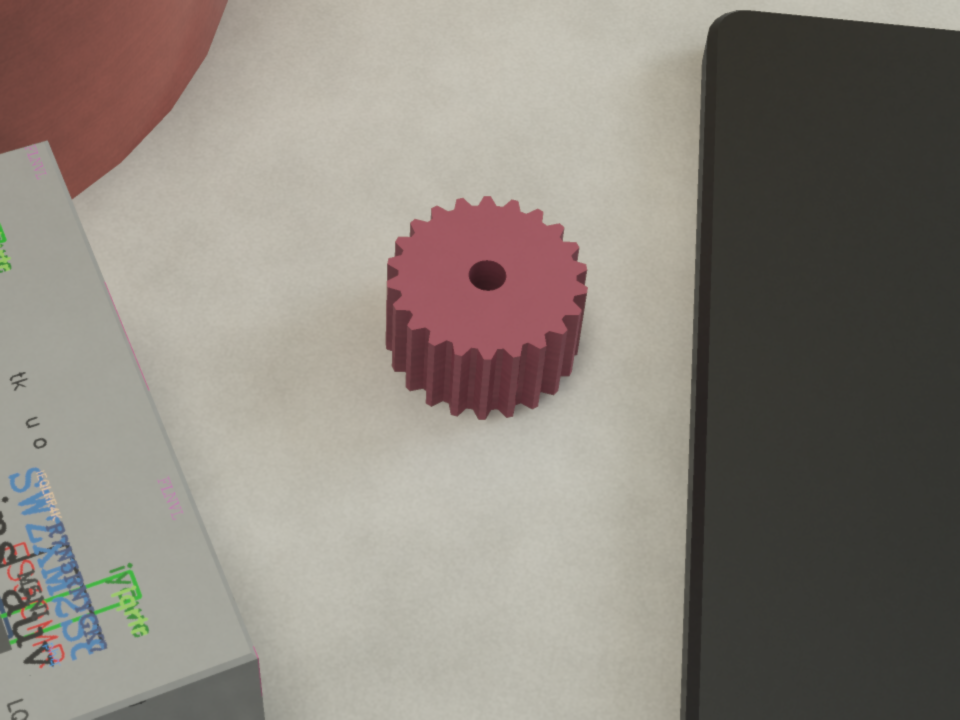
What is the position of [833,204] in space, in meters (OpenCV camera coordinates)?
(0.070, -0.031, 0.396)

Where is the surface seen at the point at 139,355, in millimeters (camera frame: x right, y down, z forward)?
(-65, -1, 382)

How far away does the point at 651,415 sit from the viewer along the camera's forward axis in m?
0.380

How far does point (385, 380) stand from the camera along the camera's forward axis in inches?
15.04

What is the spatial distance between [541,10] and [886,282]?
10.4 cm

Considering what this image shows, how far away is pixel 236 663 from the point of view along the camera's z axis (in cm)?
28.0

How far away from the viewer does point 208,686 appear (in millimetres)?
282

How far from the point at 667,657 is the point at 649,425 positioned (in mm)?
48

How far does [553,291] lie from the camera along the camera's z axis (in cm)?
37.0

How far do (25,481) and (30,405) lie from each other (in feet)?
0.044

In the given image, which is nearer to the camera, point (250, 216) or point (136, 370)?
point (136, 370)

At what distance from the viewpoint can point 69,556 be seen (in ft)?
0.945

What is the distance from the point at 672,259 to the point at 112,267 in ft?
0.366

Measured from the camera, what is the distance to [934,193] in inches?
15.69

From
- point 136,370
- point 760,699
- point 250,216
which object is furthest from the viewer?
point 250,216

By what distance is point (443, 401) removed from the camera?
38.0 cm

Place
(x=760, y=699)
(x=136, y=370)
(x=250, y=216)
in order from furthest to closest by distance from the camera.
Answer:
(x=250, y=216) > (x=760, y=699) > (x=136, y=370)

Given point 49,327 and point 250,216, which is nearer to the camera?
point 49,327

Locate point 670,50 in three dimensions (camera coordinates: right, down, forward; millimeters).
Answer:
(41, -67, 433)

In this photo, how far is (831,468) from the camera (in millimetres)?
362

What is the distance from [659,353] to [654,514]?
0.118 feet

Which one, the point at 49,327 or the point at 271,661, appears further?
the point at 271,661

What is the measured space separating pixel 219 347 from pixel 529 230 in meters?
0.064
